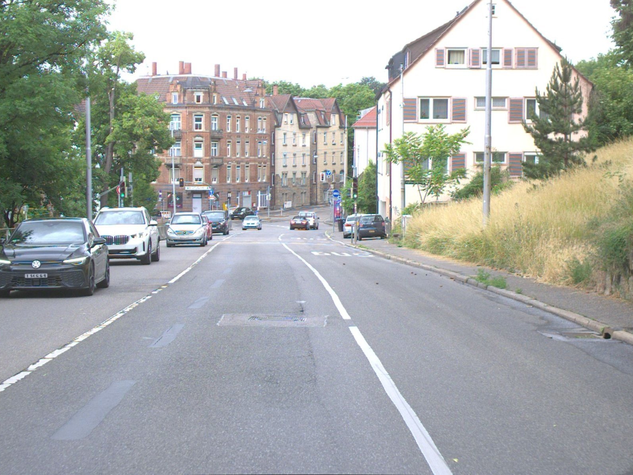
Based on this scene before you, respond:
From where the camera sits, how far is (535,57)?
239 ft

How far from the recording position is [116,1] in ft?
177

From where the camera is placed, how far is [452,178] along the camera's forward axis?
215 ft

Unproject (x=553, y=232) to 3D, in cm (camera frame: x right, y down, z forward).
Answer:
(581, -12, 3340)

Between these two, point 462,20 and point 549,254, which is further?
point 462,20

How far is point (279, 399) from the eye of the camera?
35.9 ft

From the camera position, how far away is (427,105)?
2875 inches

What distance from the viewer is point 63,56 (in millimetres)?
52029

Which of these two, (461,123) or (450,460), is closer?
(450,460)

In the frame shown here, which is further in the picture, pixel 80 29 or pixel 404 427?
pixel 80 29

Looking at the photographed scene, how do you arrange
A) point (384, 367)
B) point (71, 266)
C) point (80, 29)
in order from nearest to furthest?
point (384, 367) → point (71, 266) → point (80, 29)

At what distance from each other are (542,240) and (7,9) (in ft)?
80.3

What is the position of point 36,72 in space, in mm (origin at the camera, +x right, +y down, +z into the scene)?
(-10667, -6238, 51419)

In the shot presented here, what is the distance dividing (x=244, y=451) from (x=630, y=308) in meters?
12.9

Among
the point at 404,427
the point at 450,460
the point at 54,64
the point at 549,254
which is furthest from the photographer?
the point at 54,64

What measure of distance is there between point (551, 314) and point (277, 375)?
9.13 metres

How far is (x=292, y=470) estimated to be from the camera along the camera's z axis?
26.2ft

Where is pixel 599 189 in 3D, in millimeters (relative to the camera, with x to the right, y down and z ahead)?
(7781, -1326, 37376)

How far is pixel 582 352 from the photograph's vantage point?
604 inches

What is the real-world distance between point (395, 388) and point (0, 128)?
4157 cm

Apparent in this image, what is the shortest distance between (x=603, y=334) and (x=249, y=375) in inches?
270

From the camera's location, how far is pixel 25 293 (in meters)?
25.0

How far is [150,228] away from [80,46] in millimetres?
14368
